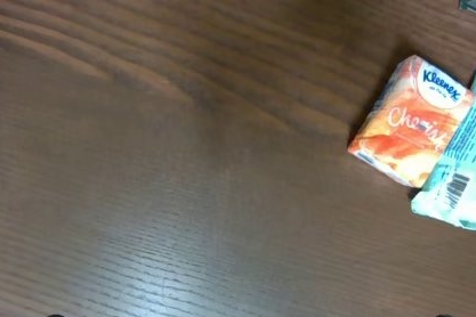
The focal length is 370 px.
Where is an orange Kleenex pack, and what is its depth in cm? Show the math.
Location: (421, 108)
Edge pixels: (382, 170), (443, 71)
Size in the image = sqrt((443 - 382)**2 + (170 - 71)**2) = 116 px
True size ~ 7.5 cm
Depth = focal length * true size / size in the image = 370 * 7.5 / 116 = 23.9 cm
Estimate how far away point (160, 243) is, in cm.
26.7
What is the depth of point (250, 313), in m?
0.277
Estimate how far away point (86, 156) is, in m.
0.257
